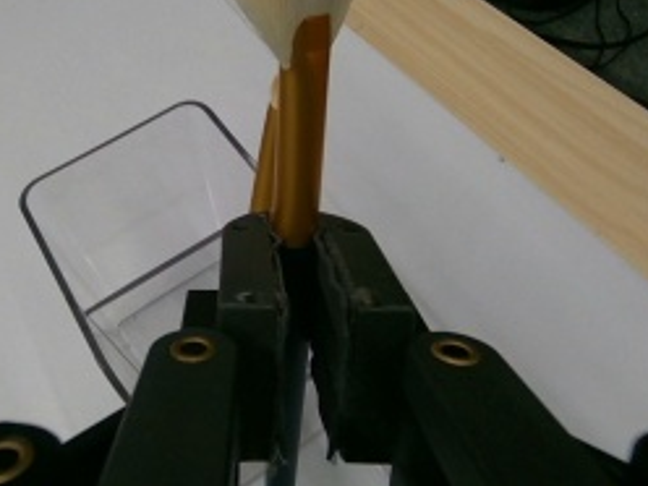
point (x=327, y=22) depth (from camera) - 3.5 inches.
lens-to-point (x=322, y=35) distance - 3.5 inches.
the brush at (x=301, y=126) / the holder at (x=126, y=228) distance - 4.4 inches.
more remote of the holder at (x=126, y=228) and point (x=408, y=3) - Point (x=408, y=3).
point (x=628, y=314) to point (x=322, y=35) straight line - 8.3 inches.
